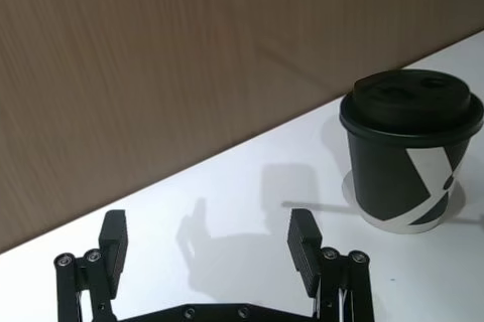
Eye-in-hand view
**Question:** How wide should I open the fingers to get around the cup at (410,121)? No need to be exact. Say it as you would aloud.
**Answer:** Eight centimetres

**Question:** What size is the cup at (410,121) along its longest edge? No need to be exact. Say it as you would aloud.
**Answer:** Twelve centimetres

**Question:** Please report the distance between the lens and the cup at (410,121). No need to be exact. Say it as you would aloud.
**Answer:** Twenty-five centimetres

